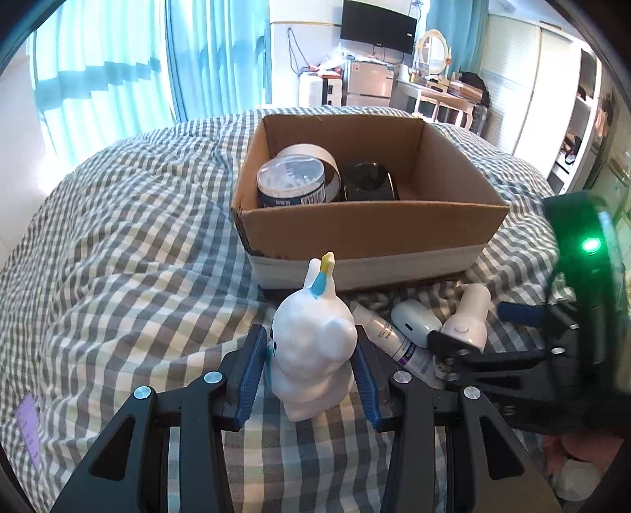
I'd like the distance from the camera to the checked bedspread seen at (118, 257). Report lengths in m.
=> The checked bedspread seen at (118, 257) sits about 0.161 m away.
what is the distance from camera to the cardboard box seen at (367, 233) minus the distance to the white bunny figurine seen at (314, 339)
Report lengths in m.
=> Around 0.068 m deeper.
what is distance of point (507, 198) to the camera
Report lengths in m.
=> Approximately 0.281 m.
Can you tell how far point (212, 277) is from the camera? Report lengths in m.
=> Roughly 0.205 m from the viewpoint.
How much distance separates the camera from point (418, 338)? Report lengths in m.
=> Depth: 0.181 m.
